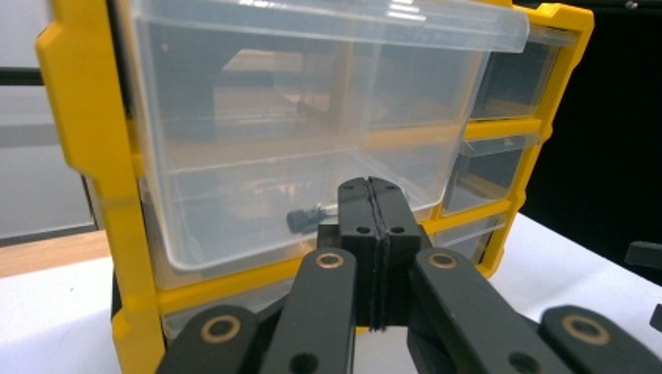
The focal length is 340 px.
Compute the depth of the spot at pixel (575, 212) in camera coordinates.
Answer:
around 1001 mm
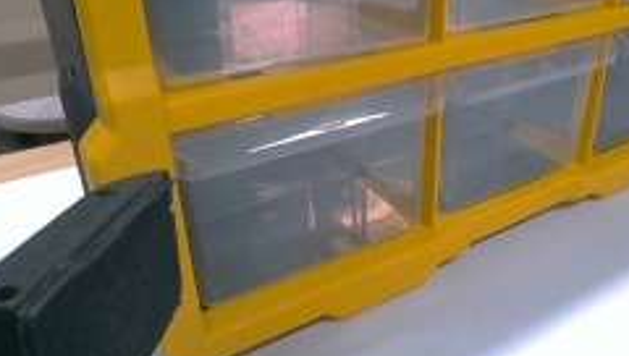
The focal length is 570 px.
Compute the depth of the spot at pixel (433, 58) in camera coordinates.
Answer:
around 237 mm
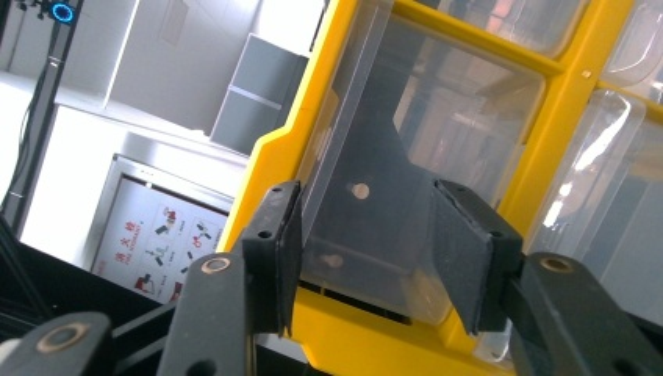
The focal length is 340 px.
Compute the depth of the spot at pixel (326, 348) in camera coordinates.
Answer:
around 132 mm
